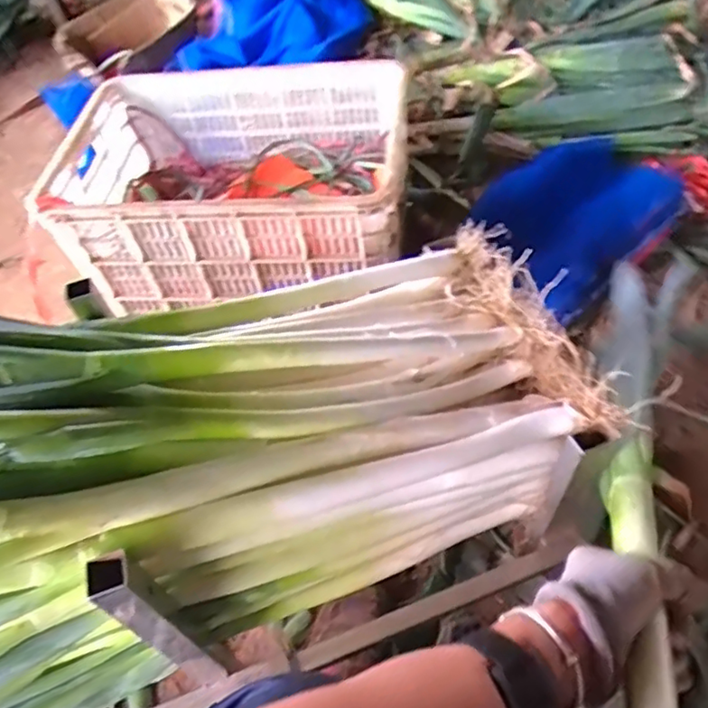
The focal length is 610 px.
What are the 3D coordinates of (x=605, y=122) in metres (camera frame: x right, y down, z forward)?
(0.478, -0.440, 1.164)

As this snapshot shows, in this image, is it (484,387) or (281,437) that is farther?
(484,387)

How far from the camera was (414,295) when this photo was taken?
2.050 ft

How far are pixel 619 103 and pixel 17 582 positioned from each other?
121.2cm

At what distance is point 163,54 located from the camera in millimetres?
1386

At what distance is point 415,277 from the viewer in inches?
24.96

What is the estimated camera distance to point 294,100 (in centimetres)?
99.7

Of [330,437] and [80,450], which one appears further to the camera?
[330,437]

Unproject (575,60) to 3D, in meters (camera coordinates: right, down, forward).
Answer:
(0.411, -0.544, 1.136)

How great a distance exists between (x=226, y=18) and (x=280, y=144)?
536 millimetres

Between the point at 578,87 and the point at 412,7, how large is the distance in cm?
40.7

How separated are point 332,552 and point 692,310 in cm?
72.7

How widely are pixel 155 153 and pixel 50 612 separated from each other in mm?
884

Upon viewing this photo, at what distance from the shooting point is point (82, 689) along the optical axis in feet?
1.595

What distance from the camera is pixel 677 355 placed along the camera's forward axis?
848 mm

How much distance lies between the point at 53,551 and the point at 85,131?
2.321 feet

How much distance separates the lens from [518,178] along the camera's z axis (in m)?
1.100

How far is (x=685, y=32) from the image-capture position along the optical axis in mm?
1181

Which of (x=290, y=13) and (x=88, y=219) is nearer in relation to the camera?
(x=88, y=219)

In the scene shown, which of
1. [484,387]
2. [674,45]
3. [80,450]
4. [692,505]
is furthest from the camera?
[674,45]

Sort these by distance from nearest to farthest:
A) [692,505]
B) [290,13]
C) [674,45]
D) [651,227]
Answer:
[692,505] < [651,227] < [674,45] < [290,13]

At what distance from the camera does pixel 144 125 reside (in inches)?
40.14

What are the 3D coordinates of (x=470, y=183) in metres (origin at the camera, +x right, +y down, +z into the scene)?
(0.224, -0.329, 1.183)
